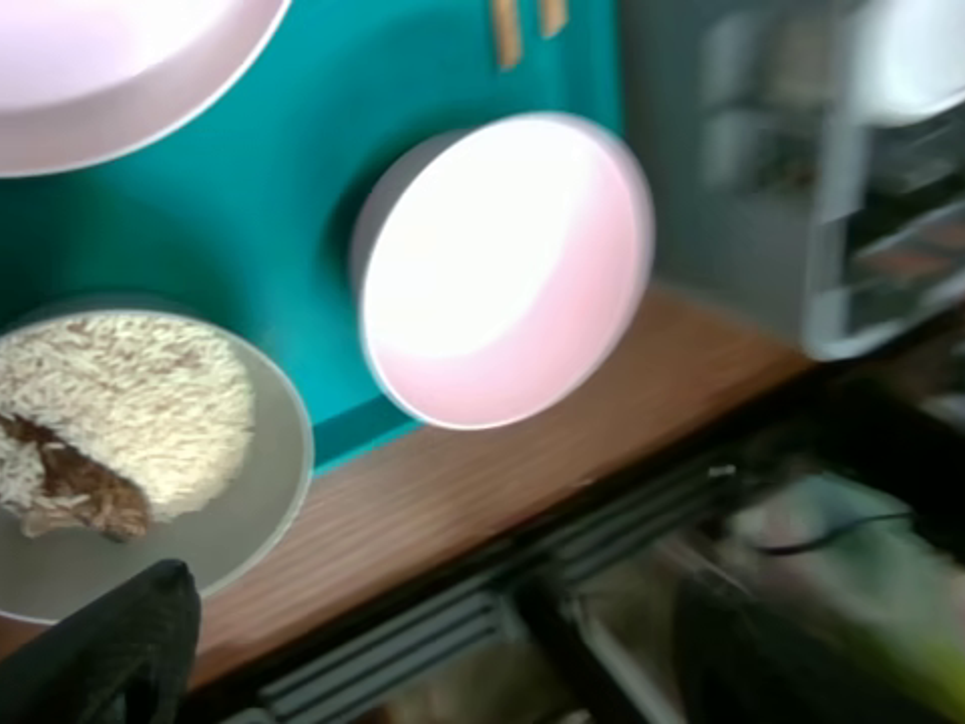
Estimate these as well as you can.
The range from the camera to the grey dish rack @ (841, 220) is nine inches.
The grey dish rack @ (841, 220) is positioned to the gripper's right.
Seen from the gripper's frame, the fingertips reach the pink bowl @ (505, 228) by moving one inch to the right, zero inches up and seven inches forward.
